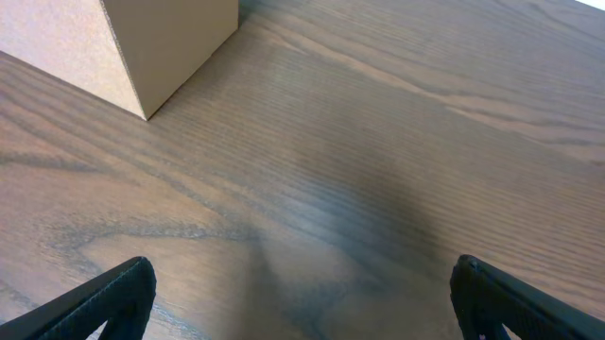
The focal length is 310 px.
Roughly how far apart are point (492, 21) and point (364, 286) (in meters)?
0.386

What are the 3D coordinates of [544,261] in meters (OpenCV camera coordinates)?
(0.179, 0.068, 0.222)

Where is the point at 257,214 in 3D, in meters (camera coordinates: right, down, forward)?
(-0.028, 0.030, 0.202)

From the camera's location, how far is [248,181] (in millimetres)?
214

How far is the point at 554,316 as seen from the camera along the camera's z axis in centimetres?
6.0

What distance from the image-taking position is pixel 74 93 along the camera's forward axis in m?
0.225

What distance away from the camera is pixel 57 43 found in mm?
191

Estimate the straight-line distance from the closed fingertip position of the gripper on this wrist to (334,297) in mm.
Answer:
101

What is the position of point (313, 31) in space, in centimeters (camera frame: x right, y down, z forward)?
(1.4, -14.0, 31.3)

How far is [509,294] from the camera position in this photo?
7.0 centimetres

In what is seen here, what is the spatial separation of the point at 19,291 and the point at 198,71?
0.615ft

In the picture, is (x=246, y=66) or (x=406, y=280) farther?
(x=246, y=66)

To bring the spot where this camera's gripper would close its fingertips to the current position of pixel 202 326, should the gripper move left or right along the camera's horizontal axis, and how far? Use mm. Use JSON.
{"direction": "left", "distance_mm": 52}

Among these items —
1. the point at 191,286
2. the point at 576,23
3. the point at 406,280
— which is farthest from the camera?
the point at 576,23

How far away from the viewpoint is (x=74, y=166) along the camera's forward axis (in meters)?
0.197

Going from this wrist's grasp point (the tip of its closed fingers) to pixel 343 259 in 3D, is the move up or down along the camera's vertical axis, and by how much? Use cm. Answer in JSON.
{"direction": "down", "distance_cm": 2.4}

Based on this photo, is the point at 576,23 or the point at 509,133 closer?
the point at 509,133

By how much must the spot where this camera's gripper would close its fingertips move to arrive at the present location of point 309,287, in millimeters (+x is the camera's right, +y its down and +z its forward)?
(6, 37, 90)

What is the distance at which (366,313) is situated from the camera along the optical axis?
0.600 ft

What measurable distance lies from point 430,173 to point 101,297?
0.231m

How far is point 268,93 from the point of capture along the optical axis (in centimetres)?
25.9

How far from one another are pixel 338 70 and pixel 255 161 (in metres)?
0.130

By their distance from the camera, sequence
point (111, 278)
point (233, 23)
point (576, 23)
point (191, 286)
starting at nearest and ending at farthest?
point (111, 278), point (191, 286), point (233, 23), point (576, 23)

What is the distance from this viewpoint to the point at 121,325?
8.5 centimetres

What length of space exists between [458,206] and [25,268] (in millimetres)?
280

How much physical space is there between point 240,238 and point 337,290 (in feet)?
0.221
